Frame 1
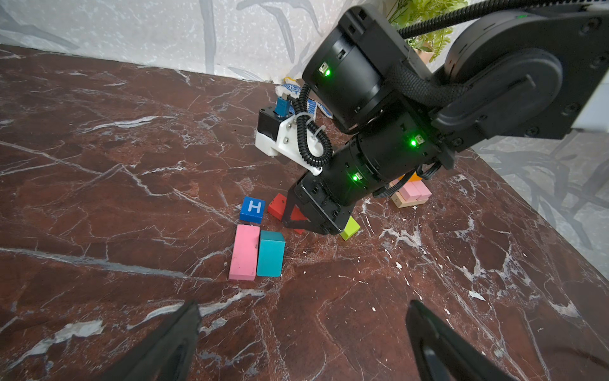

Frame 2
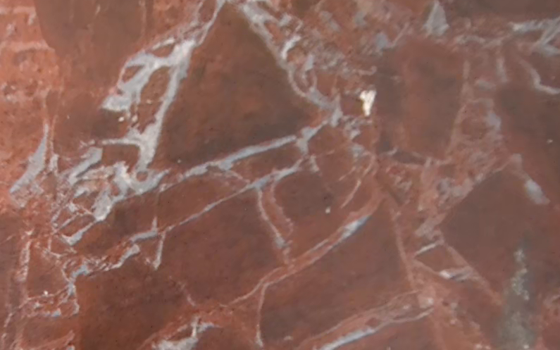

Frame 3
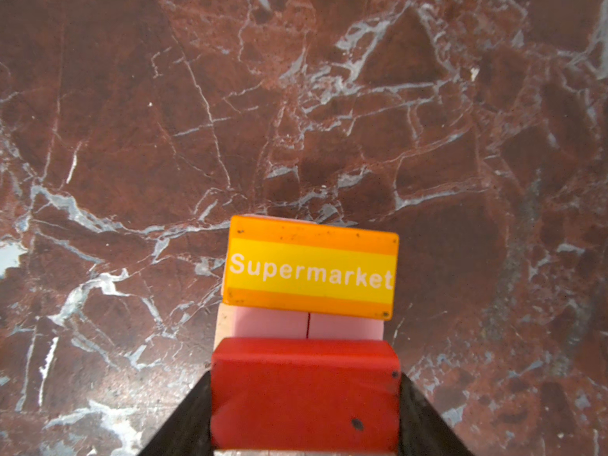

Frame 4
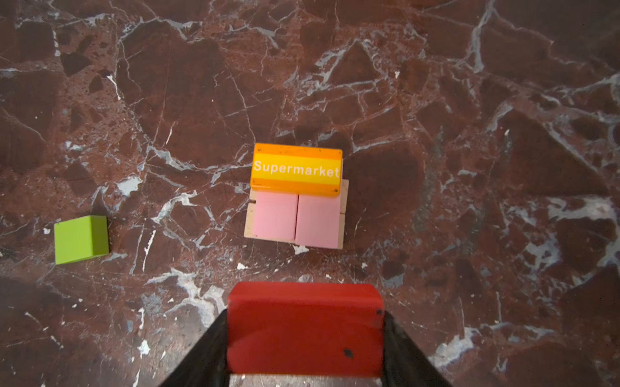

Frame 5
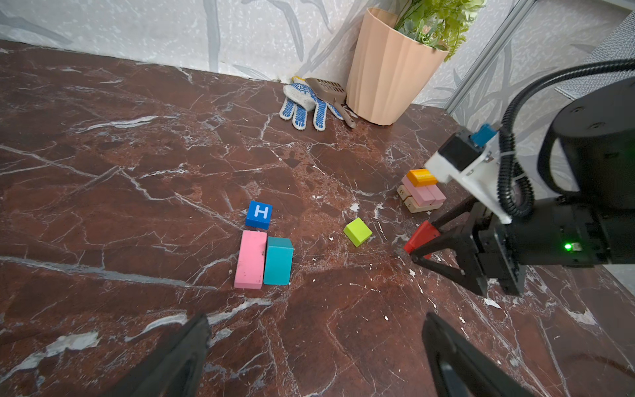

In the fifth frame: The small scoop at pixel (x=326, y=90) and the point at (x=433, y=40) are 23.9 cm apart.
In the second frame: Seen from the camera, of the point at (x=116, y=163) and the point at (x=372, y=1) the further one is the point at (x=372, y=1).
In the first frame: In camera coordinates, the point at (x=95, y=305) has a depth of 20.1 cm.
